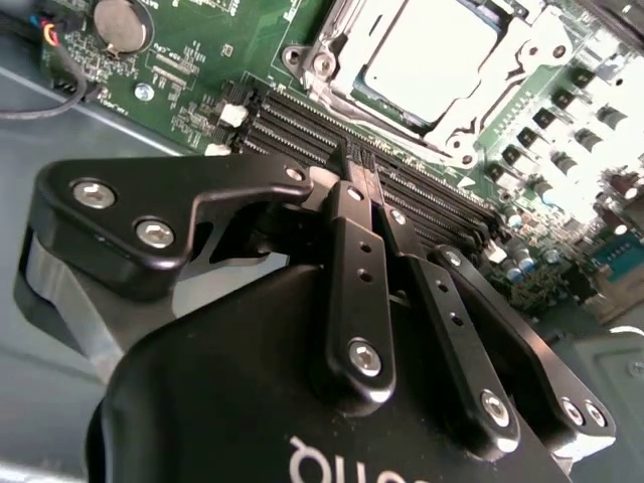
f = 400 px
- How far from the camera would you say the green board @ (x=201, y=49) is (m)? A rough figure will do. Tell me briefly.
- 0.17 m, roughly.
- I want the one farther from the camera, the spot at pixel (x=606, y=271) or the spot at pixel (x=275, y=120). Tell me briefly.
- The spot at pixel (x=606, y=271).
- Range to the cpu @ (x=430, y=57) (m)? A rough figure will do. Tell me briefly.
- Around 0.16 m.
